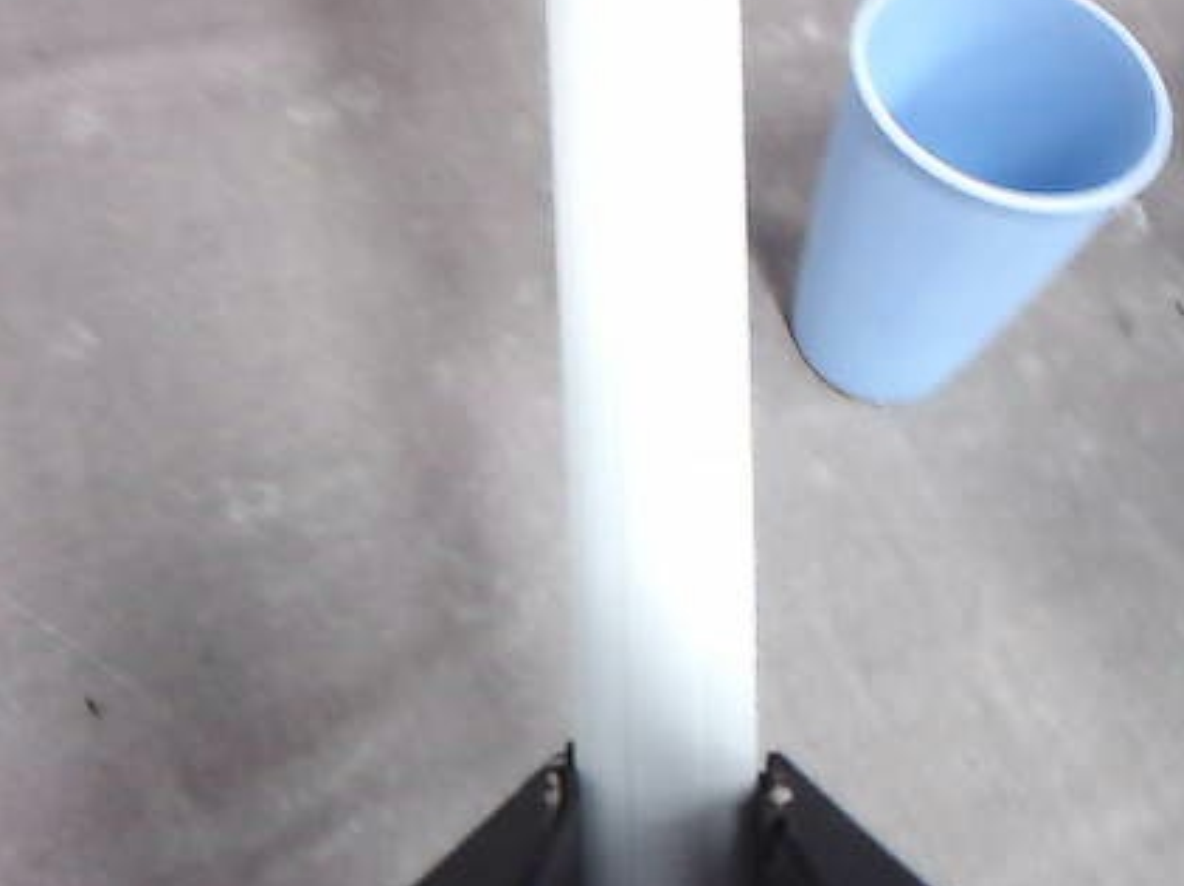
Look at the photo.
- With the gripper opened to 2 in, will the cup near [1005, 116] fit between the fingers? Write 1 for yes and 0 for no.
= 0
